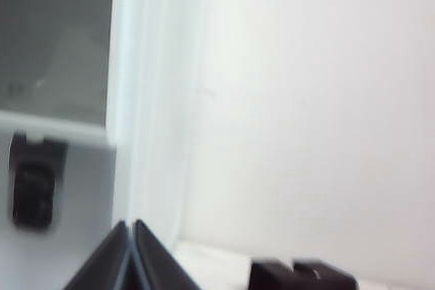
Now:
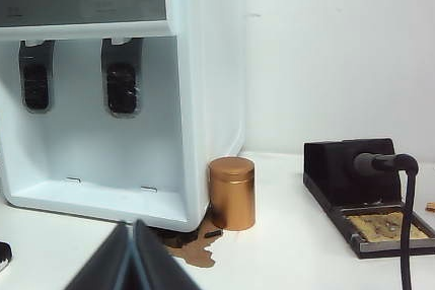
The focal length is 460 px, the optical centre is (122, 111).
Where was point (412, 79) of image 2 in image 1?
[372, 191]
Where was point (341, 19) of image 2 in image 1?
[304, 113]
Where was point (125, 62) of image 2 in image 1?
[42, 162]
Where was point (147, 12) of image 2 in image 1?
[80, 111]
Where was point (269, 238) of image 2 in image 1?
out of view
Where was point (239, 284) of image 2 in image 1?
out of view
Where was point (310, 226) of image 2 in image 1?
out of view
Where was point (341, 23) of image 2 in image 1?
[303, 117]
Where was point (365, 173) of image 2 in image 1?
out of view
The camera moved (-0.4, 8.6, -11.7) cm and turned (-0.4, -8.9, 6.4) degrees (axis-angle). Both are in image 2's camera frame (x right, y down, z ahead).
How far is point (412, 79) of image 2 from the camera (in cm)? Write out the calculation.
Match in image 1: (372, 191)
Lens distortion: small
Corrected for the turn = (372, 191) rotated by (0.4, 8.9, -6.4) degrees = (482, 160)
Disparity in y = 160 − 79 = 81 px
Pixels from centre = 160 − 111 = 49 px
Depth = (focal length × move down − pixels from centre × move ahead) ÷ disparity = (460 × 8.6 − 49 × (-11.7)) ÷ 81 = (3956 − (-573.3)) ÷ 81 = 4529.3 ÷ 81 = 55.9 cm
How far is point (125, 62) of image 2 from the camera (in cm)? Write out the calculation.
Match in image 1: (42, 162)
Lens distortion: small
Corrected for the turn = (42, 162) rotated by (0.4, 8.9, -6.4) degrees = (120, 163)
Disparity in y = 163 − 62 = 101 px
Pixels from centre = 163 − 111 = 52 px
Depth = (focal length × move down − pixels from centre × move ahead) ÷ disparity = (460 × 8.6 − 52 × (-11.7)) ÷ 101 = (3956 − (-608.4)) ÷ 101 = 4564.4 ÷ 101 = 45.2 cm
